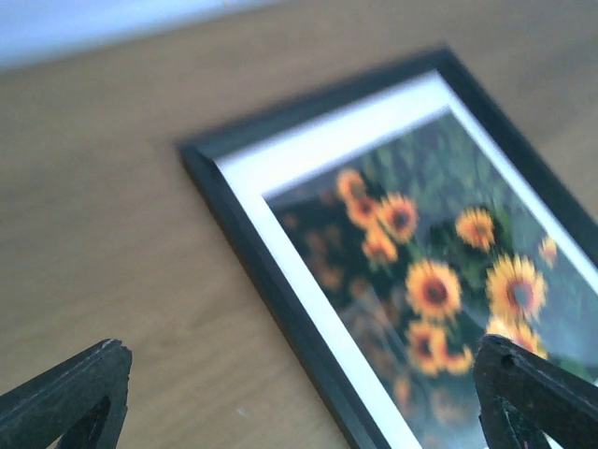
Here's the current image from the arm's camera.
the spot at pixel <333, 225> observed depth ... 34.3 cm
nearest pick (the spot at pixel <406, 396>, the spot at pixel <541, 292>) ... the spot at pixel <406, 396>
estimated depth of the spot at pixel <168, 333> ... 28.1 cm
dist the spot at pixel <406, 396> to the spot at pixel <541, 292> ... 18.5 cm
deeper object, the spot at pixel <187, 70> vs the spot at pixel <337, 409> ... the spot at pixel <187, 70>
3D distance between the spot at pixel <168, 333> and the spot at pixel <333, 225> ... 16.8 cm
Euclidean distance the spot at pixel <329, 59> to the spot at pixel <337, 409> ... 36.7 cm
